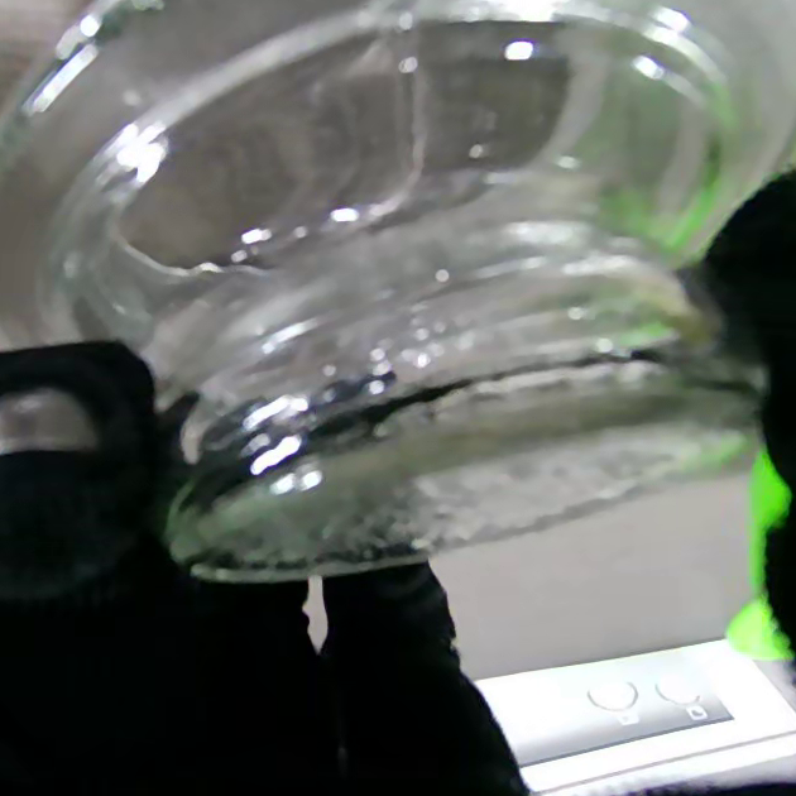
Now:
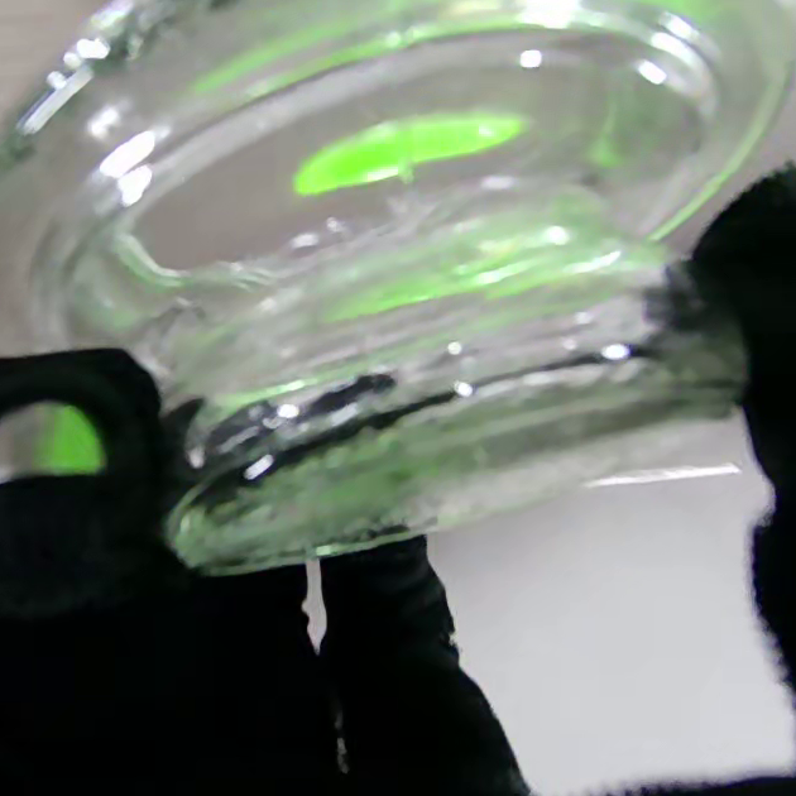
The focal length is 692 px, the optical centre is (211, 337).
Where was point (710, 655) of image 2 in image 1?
out of view
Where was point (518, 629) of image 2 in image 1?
out of view
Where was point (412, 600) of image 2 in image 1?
on the gripper
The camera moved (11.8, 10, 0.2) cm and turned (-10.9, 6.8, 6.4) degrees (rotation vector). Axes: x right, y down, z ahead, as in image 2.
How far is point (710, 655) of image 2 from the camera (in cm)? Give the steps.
Match in image 1: out of view, so can't triangulate
Depth: about 36.5 cm
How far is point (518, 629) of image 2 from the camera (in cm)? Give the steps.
Match in image 1: out of view, so can't triangulate
Depth: about 37.4 cm
